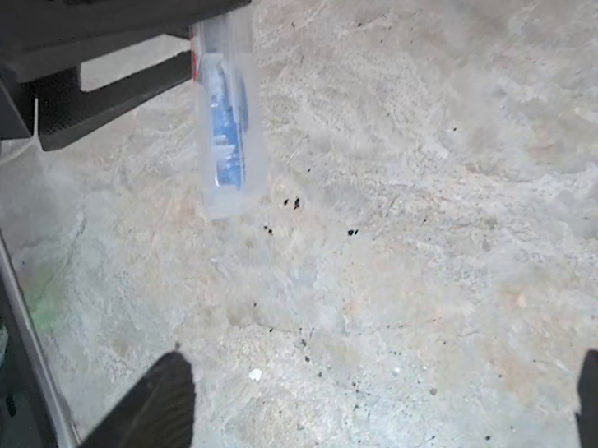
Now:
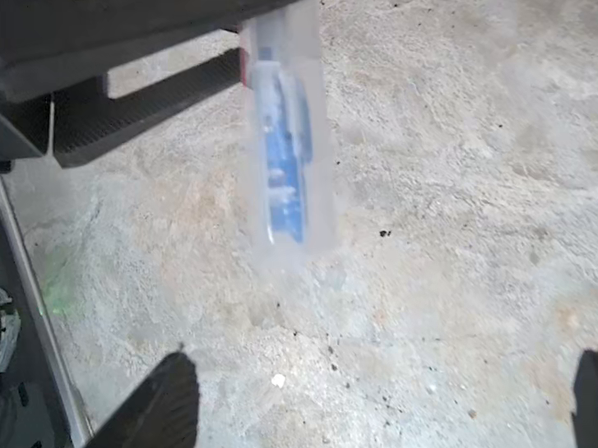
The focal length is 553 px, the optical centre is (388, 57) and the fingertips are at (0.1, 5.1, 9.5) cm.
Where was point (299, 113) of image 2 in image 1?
[238, 92]
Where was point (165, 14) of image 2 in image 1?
[133, 17]
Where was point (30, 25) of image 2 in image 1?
[37, 22]
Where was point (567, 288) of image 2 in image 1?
[515, 271]
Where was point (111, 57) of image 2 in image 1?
[92, 49]
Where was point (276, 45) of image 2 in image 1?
[220, 44]
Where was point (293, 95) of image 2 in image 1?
[233, 79]
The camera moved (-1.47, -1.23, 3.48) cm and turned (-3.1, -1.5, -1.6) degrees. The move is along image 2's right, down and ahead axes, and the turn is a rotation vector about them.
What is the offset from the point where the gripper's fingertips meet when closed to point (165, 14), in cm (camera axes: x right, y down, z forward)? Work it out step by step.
In image 1: (133, 17)
Lens distortion: small
Without the rotation = (133, 17) rotated by (3.1, 1.5, 1.6) degrees = (151, -19)
Disparity in y = -19 - 14 = -33 px
Pixels from centre = -19 - 57 = -76 px
Depth = (focal length × move down - pixels from centre × move ahead) / disparity = (553 × (-1.23) - (-76) × 3.48) / (-33) = (-680.19 - (-264.48)) / (-33) = -415.71 / (-33) = 12.6 cm
Right of the camera = (x - centre x) × depth / focal length = (165 - 388) × 12.6 / 553 = -5.1 cm
Down from the camera = (y - centre y) × depth / focal length = (14 - 57) × 12.6 / 553 = -1.0 cm
Offset = (right, down, depth) - fingertips = (-5.1, -1.0, 12.6) - (0.1, 5.1, 9.5) = (-5.2, -6.1, 3.1) cm
If I closed now, would that point be between the fingertips? no
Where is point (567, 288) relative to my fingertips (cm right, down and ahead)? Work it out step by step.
In image 1: (515, 271)
Lens distortion: small
Without the rotation = (515, 271) rotated by (3.1, 1.5, 1.6) degrees = (522, 242)
Disparity in y = 242 - 288 = -46 px
Pixels from centre = 242 - 57 = 185 px
Depth = (focal length × move down - pixels from centre × move ahead) / disparity = (553 × (-1.23) - 185 × 3.48) / (-46) = (-680.19 - 643.8) / (-46) = -1323.99 / (-46) = 28.8 cm
Right of the camera ≈ 9.3 cm
Down from the camera ≈ 11.1 cm
Offset = (right, down, depth) - fingertips = (9.3, 11.1, 28.8) - (0.1, 5.1, 9.5) = (9.2, 6.0, 19.3) cm
If I closed now, would that point be between the fingertips? no
